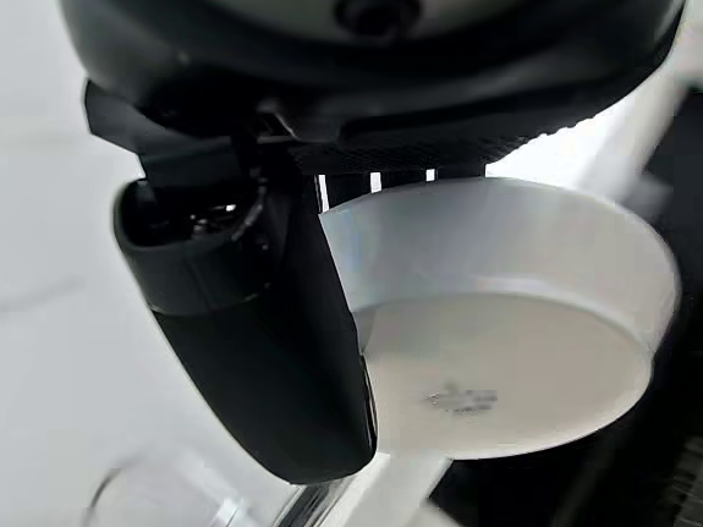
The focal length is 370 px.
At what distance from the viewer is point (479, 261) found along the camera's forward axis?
4.51 inches

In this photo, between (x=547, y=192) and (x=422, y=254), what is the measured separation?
0.049 m

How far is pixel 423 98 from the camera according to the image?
0.051 metres

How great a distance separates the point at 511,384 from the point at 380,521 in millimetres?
190

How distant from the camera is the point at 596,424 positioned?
0.153 meters

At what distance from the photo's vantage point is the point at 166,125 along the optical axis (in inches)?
2.16

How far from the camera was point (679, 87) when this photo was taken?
36.7 cm

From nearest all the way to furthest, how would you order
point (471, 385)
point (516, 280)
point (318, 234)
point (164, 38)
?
point (164, 38)
point (318, 234)
point (516, 280)
point (471, 385)

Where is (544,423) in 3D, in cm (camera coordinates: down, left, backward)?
(7.1, -8.5, -15.9)

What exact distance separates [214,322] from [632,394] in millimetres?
159

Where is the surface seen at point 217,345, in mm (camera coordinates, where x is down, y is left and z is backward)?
(14, 23, -64)

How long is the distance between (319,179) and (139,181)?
7.4 cm

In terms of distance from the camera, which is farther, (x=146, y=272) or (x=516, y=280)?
(x=516, y=280)

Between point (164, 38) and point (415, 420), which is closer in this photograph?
point (164, 38)

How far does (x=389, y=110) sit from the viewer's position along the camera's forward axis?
53 mm

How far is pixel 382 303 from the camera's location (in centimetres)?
11.2

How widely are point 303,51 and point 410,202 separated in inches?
2.96

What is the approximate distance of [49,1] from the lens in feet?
2.730

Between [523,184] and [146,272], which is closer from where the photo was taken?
[146,272]

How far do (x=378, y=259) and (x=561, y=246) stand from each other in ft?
0.203

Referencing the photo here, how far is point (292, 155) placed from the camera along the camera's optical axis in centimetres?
6.7

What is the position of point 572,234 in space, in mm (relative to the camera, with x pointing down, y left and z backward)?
(-10, -75, -122)

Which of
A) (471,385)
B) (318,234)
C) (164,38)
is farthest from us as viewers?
(471,385)
